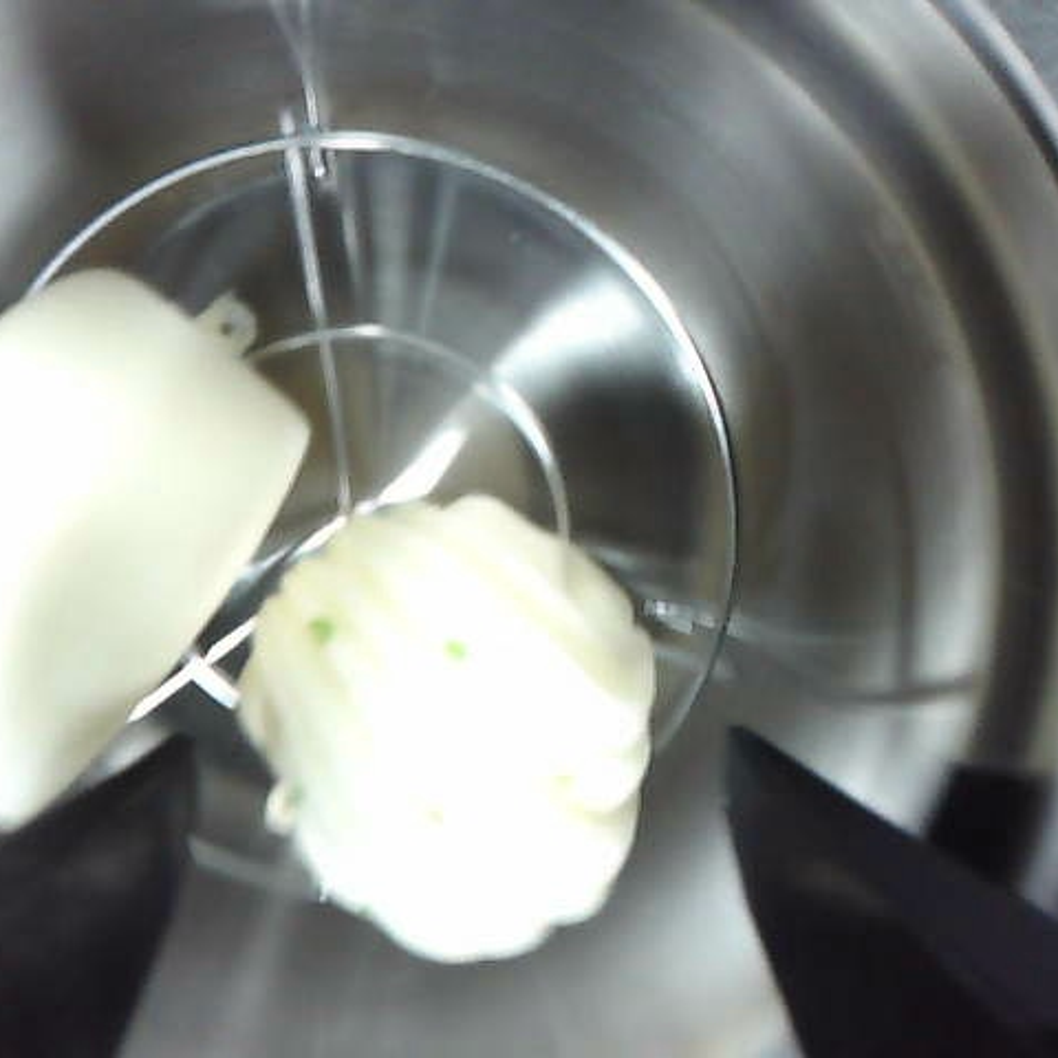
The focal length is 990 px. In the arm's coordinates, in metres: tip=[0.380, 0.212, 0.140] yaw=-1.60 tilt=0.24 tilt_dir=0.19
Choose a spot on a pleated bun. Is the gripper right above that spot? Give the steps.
Pleated bun: at (457, 717)
Where the gripper would land: (468, 764)
Offset right in the picture ~ -0.001 m
Offset up in the picture ~ 0.009 m
Picture right, in the arm's axes = (cos(yaw), sin(yaw)) = (cos(-1.60), sin(-1.60)) = (-0.029, -1.000)
Picture up, in the arm's axes = (-sin(yaw), cos(yaw)) = (1.000, -0.029)
Move = offset right * picture right + offset up * picture up = -0.001 * (-0.029, -1.000) + 0.009 * (1.000, -0.029) = (0.009, 0.001) m
Target = tip + move = (0.380, 0.212) + (0.009, 0.001) = (0.389, 0.213) m
Length of the move = sqrt(0.009**2 + 0.001**2) = 0.009 m
Lined up (within 0.02 m)? 0.009 < 0.02, so yes
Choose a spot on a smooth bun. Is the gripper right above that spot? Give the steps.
Smooth bun: at (23, 554)
Where the gripper would land: (468, 764)
Offset right in the picture ~ -0.046 m
Offset up in the picture ~ 0.029 m
Picture right, in the arm's axes = (cos(yaw), sin(yaw)) = (cos(-1.60), sin(-1.60)) = (-0.029, -1.000)
Picture up, in the arm's axes = (-sin(yaw), cos(yaw)) = (1.000, -0.029)
Move = offset right * picture right + offset up * picture up = -0.046 * (-0.029, -1.000) + 0.029 * (1.000, -0.029) = (0.030, 0.045) m
Target = tip + move = (0.380, 0.212) + (0.030, 0.045) = (0.410, 0.257) m
Length of the move = sqrt(0.030**2 + 0.045**2) = 0.054 m
Lined up (within 0.02 m)? 0.054 >= 0.02, so no
